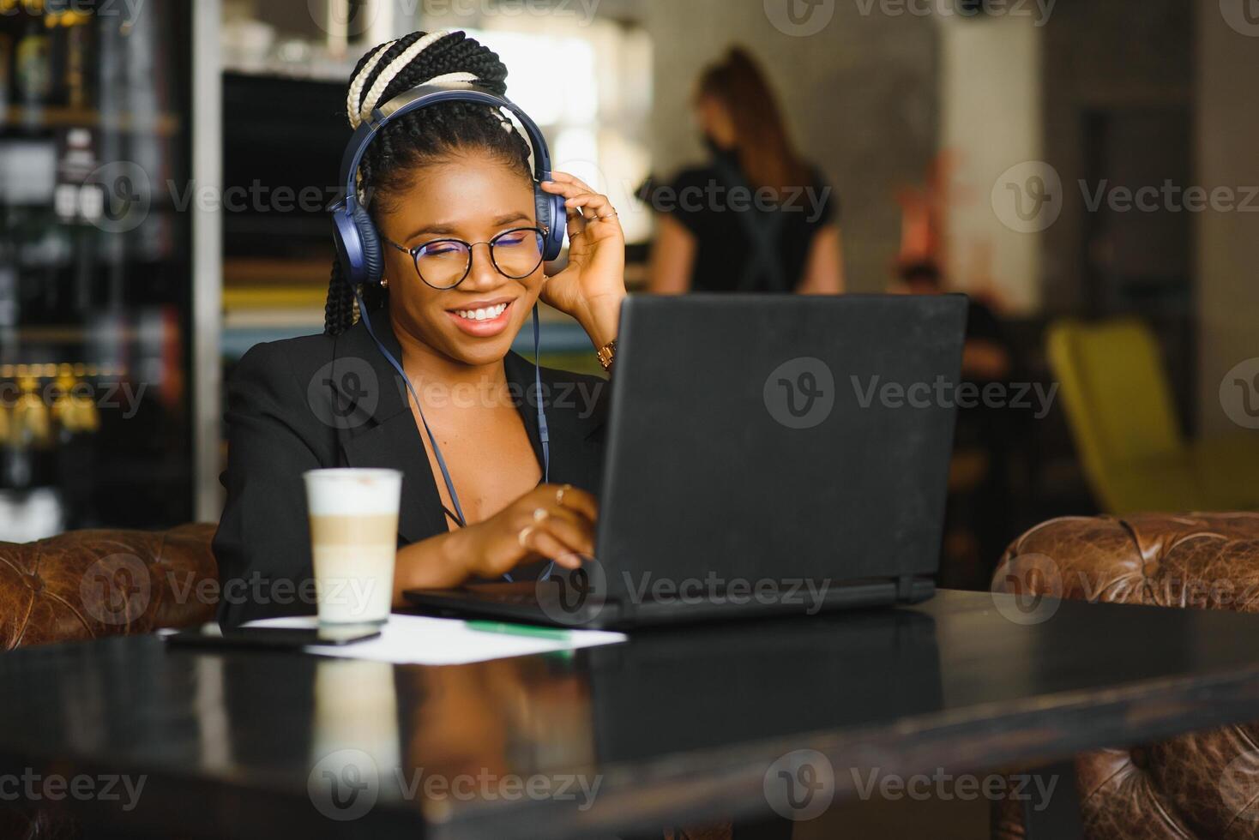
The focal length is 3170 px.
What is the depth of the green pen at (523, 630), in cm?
255.4
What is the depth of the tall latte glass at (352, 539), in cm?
251.8
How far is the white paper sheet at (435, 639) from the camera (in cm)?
249.9
